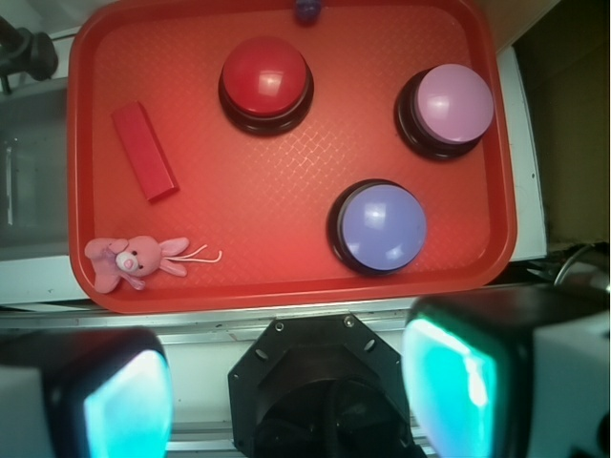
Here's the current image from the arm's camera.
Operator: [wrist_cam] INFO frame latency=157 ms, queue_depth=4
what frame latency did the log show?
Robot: 157 ms
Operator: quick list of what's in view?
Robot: Three dome push buttons, a rectangular block, a small plush animal with a string, a small dark blue item at the far edge, and a tray under them.
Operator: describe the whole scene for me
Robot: A red tray holds red, pink and blue-lavender dome buttons on dark bases, plus a red block and a pink plush toy on the left. A small dark blue object sits at the top edge. The gripper is at the bottom of the view, with a bright cyan glow on both sides.
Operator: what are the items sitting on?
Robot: A red textured tray
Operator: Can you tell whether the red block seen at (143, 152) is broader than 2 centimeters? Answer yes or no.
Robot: Yes.
